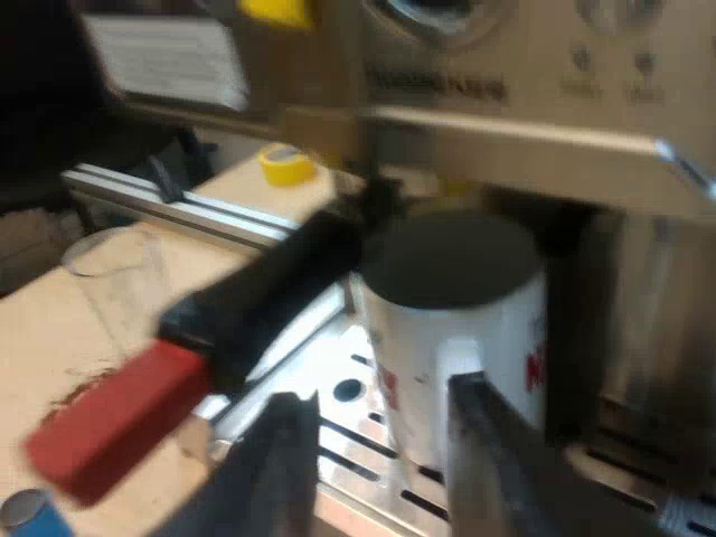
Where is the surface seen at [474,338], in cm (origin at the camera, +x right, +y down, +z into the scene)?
(4.1, 2.2, 26.5)

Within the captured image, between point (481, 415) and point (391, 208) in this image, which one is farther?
point (391, 208)

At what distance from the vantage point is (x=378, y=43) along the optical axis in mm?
177

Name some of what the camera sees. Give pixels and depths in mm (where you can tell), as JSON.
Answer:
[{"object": "mug", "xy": [459, 324], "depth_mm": 262}, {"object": "holder", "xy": [269, 284], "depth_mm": 218}, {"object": "bench", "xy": [56, 347], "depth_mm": 541}, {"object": "measuring glass", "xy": [118, 274]}, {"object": "slotted drip tray", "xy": [356, 389], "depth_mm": 378}, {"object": "machine", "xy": [503, 78], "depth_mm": 160}]

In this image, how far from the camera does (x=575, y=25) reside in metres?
0.14

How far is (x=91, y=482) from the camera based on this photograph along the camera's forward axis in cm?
16.7

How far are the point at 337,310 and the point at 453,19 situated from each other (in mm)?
301

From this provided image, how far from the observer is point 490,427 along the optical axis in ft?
0.30

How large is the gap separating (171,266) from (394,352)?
387mm

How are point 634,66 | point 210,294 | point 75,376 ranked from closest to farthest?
point 634,66 < point 210,294 < point 75,376

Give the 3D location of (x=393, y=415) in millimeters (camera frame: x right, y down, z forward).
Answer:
(12, 63, 320)

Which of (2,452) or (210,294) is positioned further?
(2,452)

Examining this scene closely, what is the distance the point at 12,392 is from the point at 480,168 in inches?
17.55

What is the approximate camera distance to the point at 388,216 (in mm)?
266

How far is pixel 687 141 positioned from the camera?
0.470 ft

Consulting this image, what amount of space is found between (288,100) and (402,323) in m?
0.10

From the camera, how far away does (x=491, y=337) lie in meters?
0.27

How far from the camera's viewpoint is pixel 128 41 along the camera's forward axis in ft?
0.78
